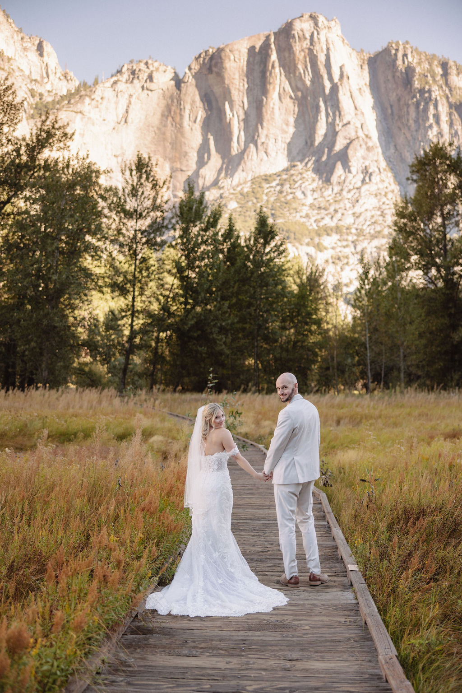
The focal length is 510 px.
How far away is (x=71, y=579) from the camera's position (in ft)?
13.3

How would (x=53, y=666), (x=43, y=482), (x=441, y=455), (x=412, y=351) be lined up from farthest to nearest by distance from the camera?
(x=412, y=351) > (x=441, y=455) > (x=43, y=482) > (x=53, y=666)

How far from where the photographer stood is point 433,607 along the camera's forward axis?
14.9 feet

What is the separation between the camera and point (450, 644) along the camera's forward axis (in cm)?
399

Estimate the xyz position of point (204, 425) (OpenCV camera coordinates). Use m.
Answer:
(-0.30, 0.88, 5.70)

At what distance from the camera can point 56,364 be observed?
89.1ft

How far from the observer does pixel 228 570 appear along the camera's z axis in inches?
197

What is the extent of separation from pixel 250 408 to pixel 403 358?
76.7 ft

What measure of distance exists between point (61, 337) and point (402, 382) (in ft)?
67.5

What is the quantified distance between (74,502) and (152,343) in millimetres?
26417

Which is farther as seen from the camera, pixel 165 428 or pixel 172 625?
pixel 165 428

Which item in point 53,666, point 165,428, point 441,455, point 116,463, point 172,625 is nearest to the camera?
point 53,666

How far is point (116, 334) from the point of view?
28.0 m

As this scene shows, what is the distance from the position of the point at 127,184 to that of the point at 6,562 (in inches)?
1047

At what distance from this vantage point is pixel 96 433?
452 inches

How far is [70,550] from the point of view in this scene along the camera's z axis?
473 centimetres

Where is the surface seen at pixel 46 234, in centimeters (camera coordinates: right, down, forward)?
(-929, -564, 2577)

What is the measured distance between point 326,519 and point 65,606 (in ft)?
16.1

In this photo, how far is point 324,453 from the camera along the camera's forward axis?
478 inches

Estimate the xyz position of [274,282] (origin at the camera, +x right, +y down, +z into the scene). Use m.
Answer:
(3.06, -4.42, 35.53)

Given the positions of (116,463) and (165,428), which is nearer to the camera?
(116,463)

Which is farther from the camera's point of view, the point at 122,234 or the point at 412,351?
the point at 412,351

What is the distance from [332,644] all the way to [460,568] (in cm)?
238
